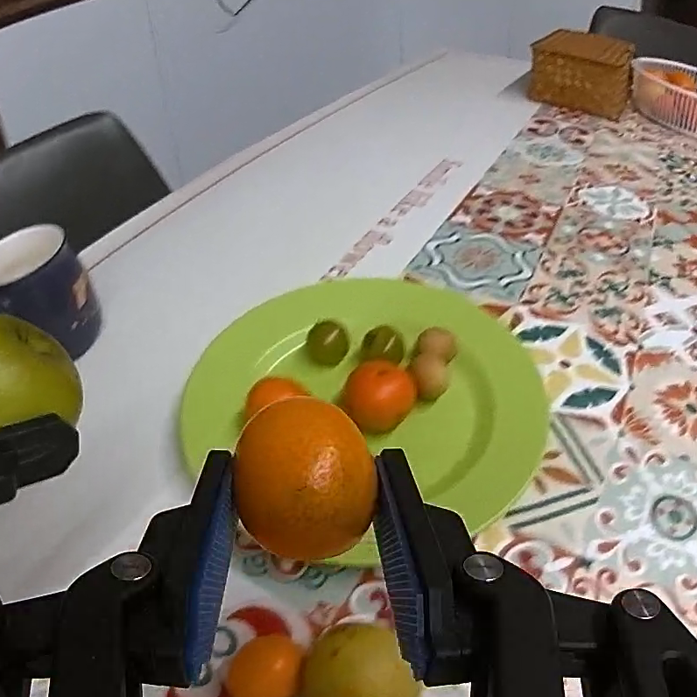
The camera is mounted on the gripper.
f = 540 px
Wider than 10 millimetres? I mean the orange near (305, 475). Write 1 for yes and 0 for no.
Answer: 1
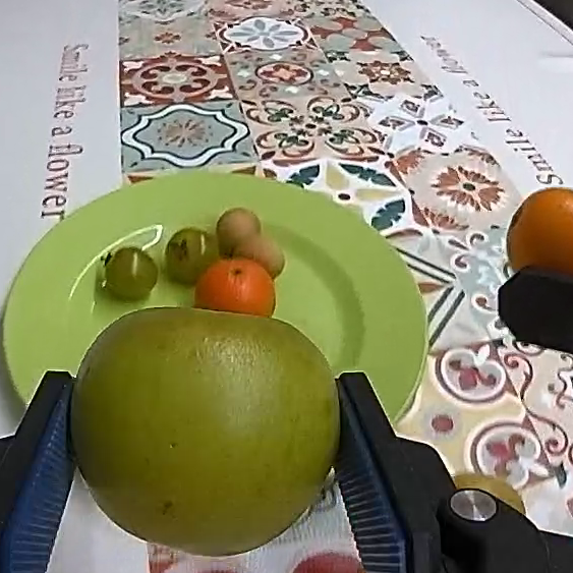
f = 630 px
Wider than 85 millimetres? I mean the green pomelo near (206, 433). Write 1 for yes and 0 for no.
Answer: 0
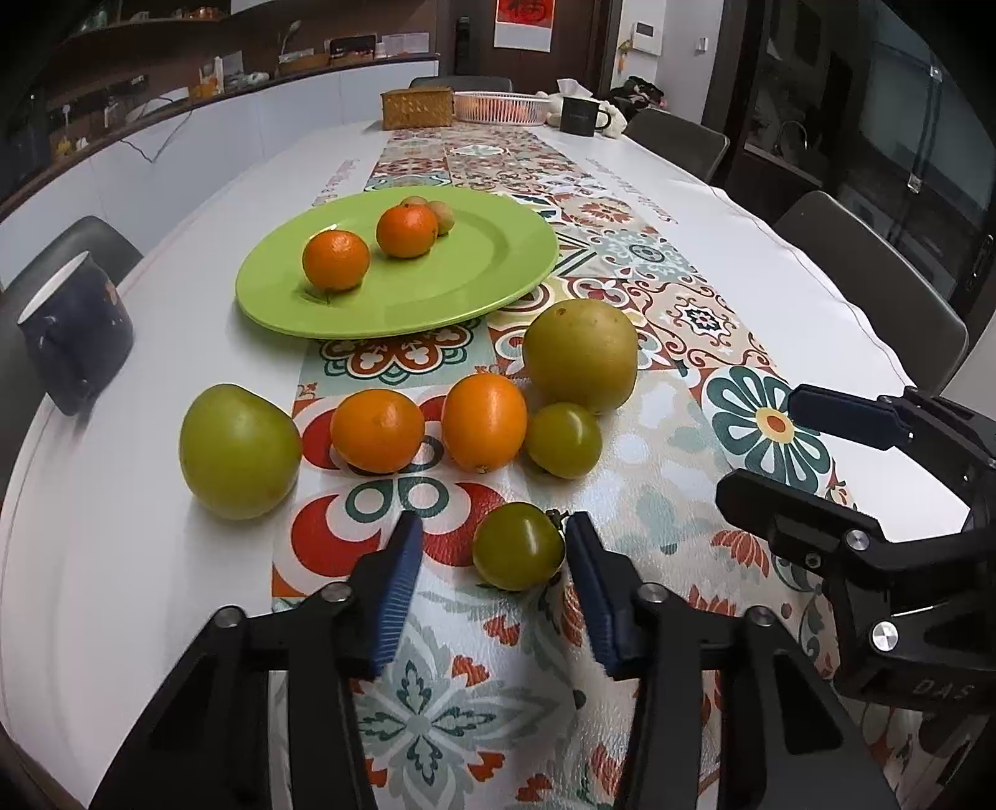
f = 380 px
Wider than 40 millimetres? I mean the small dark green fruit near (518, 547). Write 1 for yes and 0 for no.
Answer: 0
